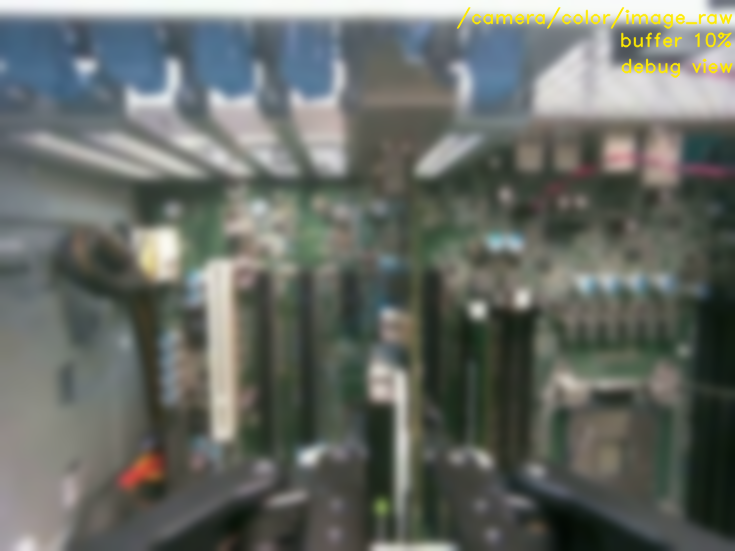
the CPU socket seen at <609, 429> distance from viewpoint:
9.2 inches.
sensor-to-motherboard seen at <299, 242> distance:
8.8 inches.
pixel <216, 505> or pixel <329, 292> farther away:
Pixel <329, 292>.
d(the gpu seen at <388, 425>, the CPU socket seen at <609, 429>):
6.4 inches.
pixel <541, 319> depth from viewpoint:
9.0 inches.
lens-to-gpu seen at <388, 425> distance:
5.1 inches.
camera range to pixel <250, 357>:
8.9 inches.
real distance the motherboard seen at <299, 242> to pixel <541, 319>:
5.0 inches.
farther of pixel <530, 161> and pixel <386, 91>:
Pixel <530, 161>.
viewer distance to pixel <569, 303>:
9.0 inches.
